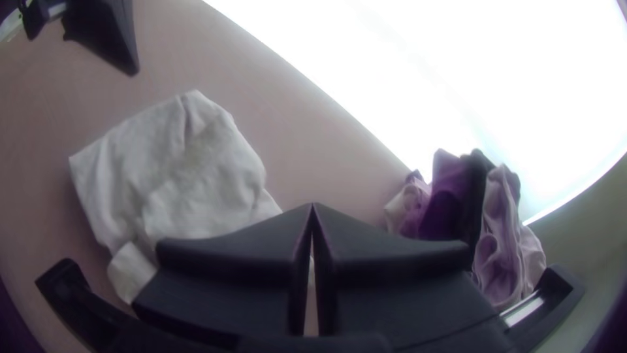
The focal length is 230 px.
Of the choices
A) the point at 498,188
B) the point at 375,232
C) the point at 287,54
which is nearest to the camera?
the point at 375,232

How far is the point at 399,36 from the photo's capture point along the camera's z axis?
423mm

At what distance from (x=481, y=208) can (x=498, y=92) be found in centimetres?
34.9

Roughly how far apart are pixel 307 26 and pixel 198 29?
0.26 m

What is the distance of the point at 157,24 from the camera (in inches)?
12.24

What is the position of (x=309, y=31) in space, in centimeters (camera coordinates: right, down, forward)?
(-1.1, -28.8, 49.1)

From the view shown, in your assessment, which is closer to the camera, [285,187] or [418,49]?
[285,187]

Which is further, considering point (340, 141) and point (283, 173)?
point (340, 141)

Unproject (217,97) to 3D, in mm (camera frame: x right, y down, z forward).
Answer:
(-145, -79, 306)

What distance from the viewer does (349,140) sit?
0.40m

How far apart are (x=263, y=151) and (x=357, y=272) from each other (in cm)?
27.7

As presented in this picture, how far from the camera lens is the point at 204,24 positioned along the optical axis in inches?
14.74

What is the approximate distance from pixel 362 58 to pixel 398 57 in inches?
3.26

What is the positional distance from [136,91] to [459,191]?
18.11 inches

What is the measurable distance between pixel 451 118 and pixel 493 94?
0.422 ft

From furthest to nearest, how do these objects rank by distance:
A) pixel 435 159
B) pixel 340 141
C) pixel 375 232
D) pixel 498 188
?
pixel 340 141
pixel 435 159
pixel 498 188
pixel 375 232

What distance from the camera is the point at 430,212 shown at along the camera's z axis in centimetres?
24.3

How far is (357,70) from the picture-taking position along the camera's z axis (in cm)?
50.7

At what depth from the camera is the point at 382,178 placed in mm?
397

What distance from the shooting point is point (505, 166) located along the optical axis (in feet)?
0.68

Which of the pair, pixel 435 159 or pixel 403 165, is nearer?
pixel 435 159

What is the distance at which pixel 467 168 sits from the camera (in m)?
0.26

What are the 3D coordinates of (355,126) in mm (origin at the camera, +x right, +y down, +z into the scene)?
(81, -46, 434)
